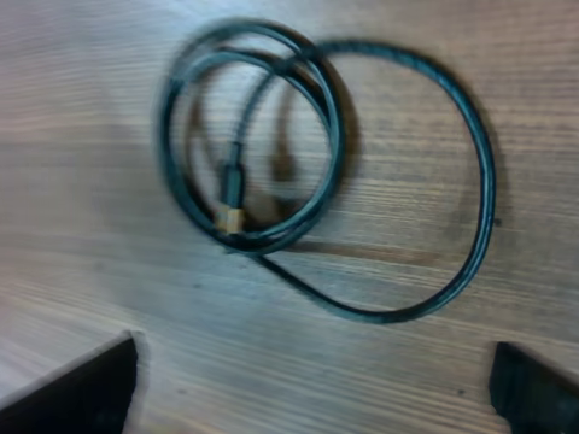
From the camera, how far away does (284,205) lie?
7.77 inches

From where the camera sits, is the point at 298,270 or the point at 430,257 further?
the point at 298,270

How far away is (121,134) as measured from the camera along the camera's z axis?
231 mm

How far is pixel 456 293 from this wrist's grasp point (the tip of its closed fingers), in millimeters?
90

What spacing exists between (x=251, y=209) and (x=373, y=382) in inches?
4.59

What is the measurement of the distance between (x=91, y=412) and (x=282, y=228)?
120 mm

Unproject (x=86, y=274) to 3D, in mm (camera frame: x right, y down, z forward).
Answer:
(-149, 42, 300)

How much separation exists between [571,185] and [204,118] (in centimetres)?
16.5

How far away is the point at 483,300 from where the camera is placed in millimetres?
168

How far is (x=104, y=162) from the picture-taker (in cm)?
24.6

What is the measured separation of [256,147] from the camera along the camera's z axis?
7.59 inches

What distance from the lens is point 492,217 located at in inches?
5.76

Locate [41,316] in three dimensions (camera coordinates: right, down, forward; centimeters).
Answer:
(-21.4, 8.6, 35.5)

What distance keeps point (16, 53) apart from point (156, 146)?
0.363 feet

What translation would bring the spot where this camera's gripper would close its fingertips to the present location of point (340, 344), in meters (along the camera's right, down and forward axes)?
(0.021, 0.035, 0.119)

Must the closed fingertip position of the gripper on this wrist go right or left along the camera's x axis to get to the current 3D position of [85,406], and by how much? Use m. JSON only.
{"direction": "left", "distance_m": 0.044}

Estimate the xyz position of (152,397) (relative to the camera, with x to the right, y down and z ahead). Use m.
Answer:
(-0.110, 0.145, 0.323)

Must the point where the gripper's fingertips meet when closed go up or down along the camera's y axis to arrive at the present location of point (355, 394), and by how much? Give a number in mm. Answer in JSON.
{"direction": "down", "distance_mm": 68}

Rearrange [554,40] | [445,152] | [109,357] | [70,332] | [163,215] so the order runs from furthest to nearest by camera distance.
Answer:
[70,332], [163,215], [445,152], [554,40], [109,357]

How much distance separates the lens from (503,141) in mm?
142

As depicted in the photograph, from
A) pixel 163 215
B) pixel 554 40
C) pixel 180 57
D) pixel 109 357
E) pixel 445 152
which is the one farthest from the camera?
pixel 163 215

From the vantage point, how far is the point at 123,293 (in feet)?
0.941

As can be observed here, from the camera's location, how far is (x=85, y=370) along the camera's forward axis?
0.076 meters

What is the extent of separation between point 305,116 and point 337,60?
2.7cm

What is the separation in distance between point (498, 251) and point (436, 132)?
0.057 m

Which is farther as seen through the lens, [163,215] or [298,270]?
[163,215]

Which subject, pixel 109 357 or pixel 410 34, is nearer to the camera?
pixel 109 357
